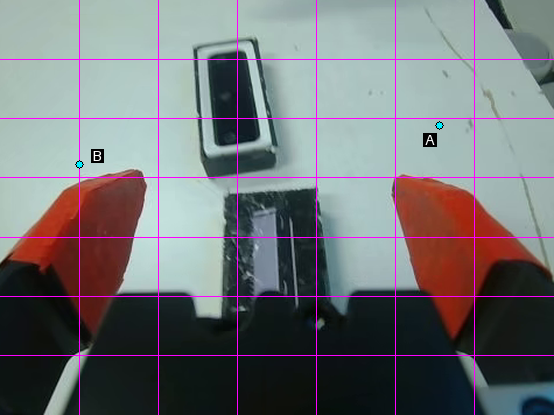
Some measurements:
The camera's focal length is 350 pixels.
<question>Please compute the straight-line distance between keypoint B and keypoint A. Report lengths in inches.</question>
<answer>10.7</answer>
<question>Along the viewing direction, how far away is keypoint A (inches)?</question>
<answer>10.3</answer>
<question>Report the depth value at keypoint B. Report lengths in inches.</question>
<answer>10.5</answer>
